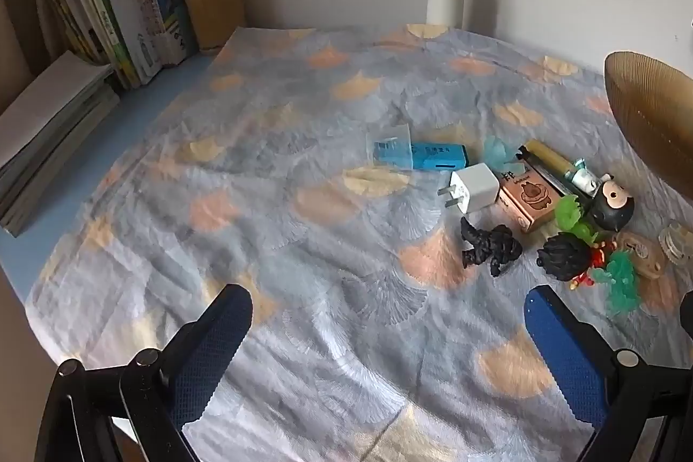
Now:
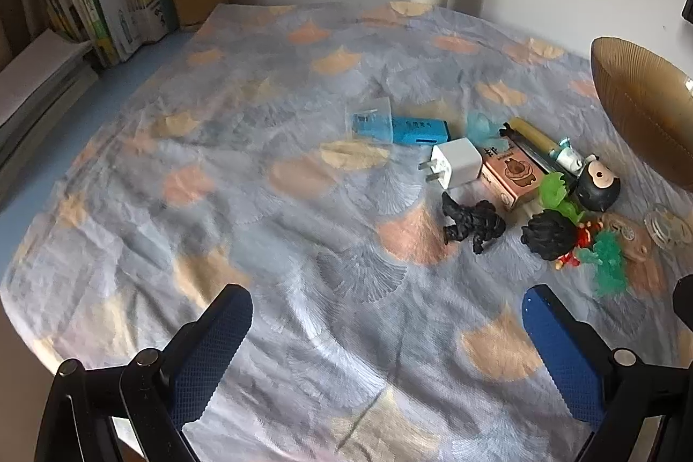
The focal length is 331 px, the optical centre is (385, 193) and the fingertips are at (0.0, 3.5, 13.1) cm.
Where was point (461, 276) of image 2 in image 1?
[479, 299]
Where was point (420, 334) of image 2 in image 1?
[440, 354]
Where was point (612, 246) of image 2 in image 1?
[626, 265]
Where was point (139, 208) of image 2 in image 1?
[166, 232]
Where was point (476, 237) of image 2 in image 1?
[493, 261]
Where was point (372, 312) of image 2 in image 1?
[394, 333]
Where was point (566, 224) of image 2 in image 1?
[580, 245]
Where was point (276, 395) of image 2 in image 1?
[302, 412]
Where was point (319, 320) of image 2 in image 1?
[344, 342]
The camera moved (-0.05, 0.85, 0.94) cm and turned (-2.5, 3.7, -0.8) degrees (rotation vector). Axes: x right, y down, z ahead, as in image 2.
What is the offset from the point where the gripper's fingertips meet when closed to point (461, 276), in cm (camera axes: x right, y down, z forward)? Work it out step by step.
In image 1: (479, 299)
Lens distortion: small
With the camera's turn undone = (479, 299) rotated by (2.5, -3.7, 0.8) degrees = (454, 283)
Parallax in x = 454 − 461 = -7 px, too small to triangulate
Depth by eye ≈ 19.7 cm
Right of the camera ≈ 4.7 cm
Down from the camera ≈ 5.2 cm
From the fingertips = (right, down, depth) − fingertips = (4.7, 5.2, 19.7) − (0.0, 3.5, 13.1) = (4.7, 1.7, 6.6) cm
Between the fingers? no
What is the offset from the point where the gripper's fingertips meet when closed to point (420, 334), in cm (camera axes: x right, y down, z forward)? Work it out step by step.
In image 1: (440, 354)
Lens distortion: too large to triangulate
Depth by eye ≈ 17.4 cm
Right of the camera ≈ 2.0 cm
Down from the camera ≈ 8.0 cm
From the fingertips = (right, down, depth) − fingertips = (2.0, 8.0, 17.4) − (0.0, 3.5, 13.1) = (2.0, 4.5, 4.3) cm
Between the fingers? no
